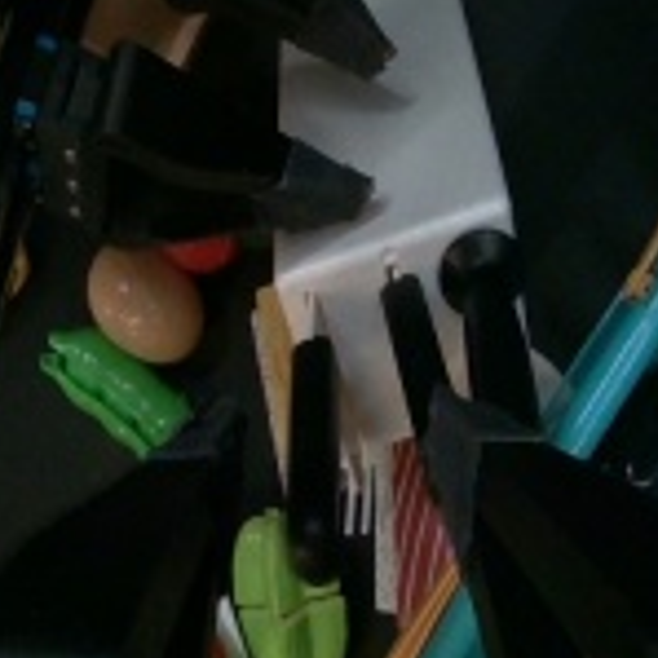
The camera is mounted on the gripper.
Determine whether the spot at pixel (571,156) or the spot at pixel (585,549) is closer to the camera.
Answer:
the spot at pixel (585,549)
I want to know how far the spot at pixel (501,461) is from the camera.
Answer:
4.2 inches
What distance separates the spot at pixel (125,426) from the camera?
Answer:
13.3 inches
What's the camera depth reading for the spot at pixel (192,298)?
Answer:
13.1 inches
